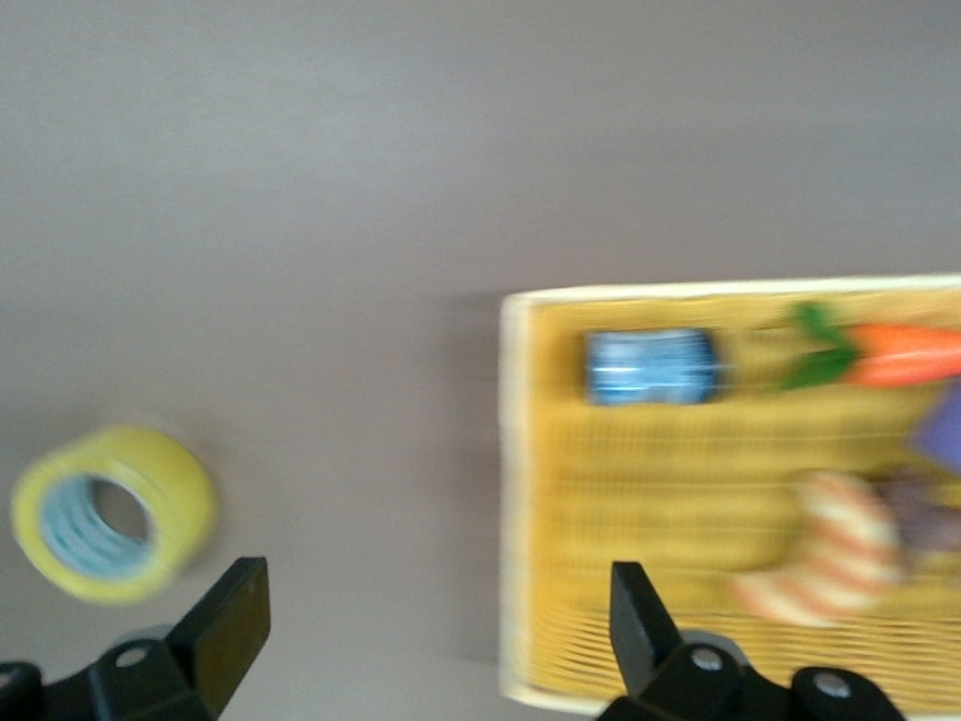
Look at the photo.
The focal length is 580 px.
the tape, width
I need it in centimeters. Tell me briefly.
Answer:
Best guess: 12.7 cm.
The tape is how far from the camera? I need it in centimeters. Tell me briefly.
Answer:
Roughly 41.6 cm.
